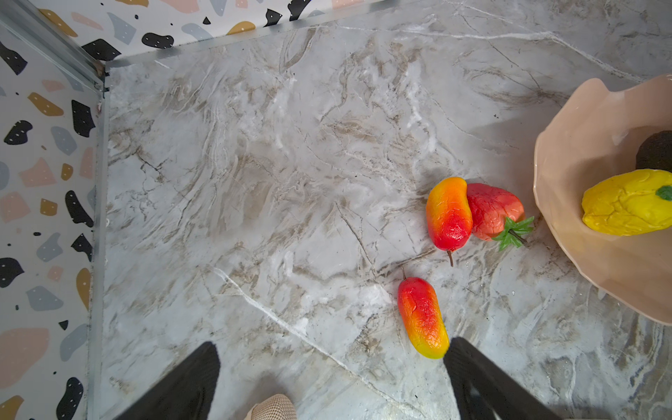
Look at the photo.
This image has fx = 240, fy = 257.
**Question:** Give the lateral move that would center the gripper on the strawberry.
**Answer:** 17.2cm right.

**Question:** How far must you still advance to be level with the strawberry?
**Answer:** About 16.8cm.

